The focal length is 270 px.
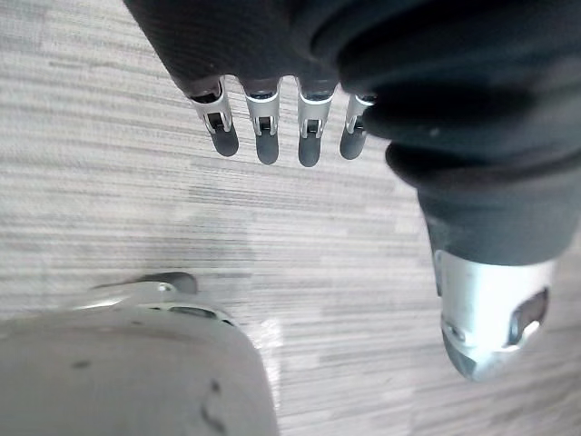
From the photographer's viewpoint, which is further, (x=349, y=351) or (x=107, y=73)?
(x=349, y=351)

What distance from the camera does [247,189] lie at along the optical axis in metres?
0.59

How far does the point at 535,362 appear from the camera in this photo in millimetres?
926

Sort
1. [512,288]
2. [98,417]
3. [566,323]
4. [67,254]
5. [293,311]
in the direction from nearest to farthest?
1. [512,288]
2. [98,417]
3. [67,254]
4. [293,311]
5. [566,323]

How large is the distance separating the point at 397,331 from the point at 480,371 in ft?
2.26

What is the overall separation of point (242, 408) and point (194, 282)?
400 millimetres

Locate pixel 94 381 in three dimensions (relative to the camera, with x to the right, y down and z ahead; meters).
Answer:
(-0.103, 0.078, 0.138)

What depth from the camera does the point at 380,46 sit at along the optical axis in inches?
2.23

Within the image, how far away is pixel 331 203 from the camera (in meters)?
0.66

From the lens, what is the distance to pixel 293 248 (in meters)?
0.63

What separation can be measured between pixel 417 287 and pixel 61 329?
74.7cm

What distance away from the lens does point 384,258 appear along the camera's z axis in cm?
71.5

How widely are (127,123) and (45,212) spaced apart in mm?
210

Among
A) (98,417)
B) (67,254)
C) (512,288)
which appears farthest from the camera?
(67,254)

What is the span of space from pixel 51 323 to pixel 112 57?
530 millimetres

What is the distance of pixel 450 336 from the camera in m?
0.09

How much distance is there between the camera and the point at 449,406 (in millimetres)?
783

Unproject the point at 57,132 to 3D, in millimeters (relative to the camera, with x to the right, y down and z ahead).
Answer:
(-426, -164, 485)

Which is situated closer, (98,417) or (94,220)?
(98,417)

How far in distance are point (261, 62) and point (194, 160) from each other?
0.53 m

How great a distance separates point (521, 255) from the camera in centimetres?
6.8

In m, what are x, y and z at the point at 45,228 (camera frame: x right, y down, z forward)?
(-0.438, 0.005, 0.475)

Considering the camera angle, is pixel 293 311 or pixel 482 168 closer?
pixel 482 168
